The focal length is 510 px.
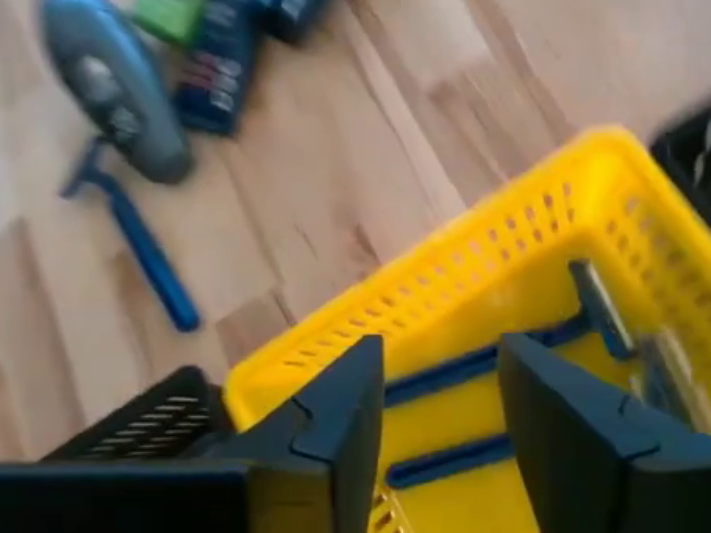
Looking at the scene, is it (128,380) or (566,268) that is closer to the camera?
(566,268)

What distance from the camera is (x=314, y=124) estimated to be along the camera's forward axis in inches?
9.53

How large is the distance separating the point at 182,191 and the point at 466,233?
6.61 inches

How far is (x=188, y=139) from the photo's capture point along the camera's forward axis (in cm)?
25.7

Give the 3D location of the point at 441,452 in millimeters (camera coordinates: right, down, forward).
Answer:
(33, 71, 190)

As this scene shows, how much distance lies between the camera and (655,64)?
18.7cm

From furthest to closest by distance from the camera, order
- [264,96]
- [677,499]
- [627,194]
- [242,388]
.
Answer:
[264,96] → [242,388] → [627,194] → [677,499]

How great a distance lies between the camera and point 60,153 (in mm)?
303

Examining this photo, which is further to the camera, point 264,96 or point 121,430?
point 264,96

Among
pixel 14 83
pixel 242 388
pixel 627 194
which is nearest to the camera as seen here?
pixel 627 194

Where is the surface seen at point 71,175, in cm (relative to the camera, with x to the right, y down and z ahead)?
(-15.9, -5.1, 29.7)

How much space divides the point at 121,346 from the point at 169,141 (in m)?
0.11

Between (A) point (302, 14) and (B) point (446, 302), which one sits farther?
(A) point (302, 14)

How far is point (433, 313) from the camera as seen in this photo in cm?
18.9

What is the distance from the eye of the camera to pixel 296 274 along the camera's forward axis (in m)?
0.23

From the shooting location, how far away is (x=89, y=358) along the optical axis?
10.80 inches

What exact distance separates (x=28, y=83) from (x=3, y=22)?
0.05m

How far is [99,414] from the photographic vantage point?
267 millimetres

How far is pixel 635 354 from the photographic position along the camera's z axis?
0.17 metres

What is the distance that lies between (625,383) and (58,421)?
0.27 meters

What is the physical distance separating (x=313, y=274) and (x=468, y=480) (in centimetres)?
10.8

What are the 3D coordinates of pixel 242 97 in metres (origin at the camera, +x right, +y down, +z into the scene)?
(-0.055, -0.084, 0.256)

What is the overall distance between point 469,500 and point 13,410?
0.819 ft
